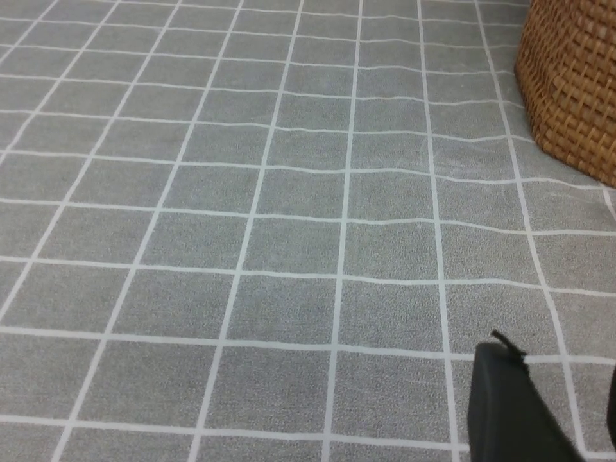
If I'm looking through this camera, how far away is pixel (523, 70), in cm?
37.9 centimetres

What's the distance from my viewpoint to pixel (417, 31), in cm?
45.6 centimetres

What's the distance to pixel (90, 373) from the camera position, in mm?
237 millimetres

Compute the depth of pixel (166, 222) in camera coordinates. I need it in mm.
303 millimetres

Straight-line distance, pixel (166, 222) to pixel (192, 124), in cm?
9.1 centimetres

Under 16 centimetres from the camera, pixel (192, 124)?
no

